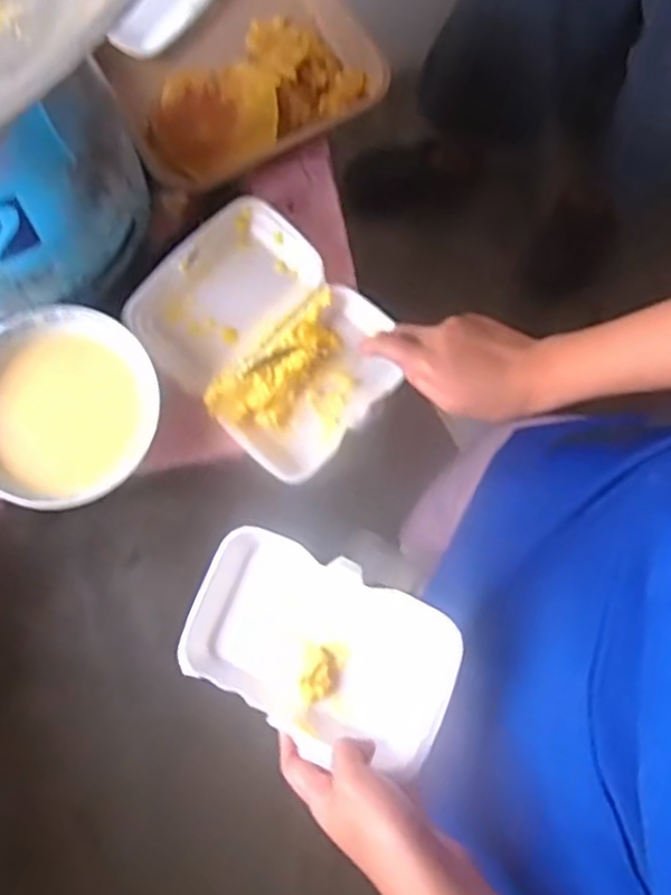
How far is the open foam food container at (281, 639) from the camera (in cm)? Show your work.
Edge pixels: (196, 594), (444, 719)
Real span ≈ 18.7 cm
Span in the image = √((444 - 196)² + (719 - 594)²) = 278 px
Focal length ≈ 750 px
Depth = focal length × real span / span in the image = 750 × 18.7 / 278 = 50.4 cm
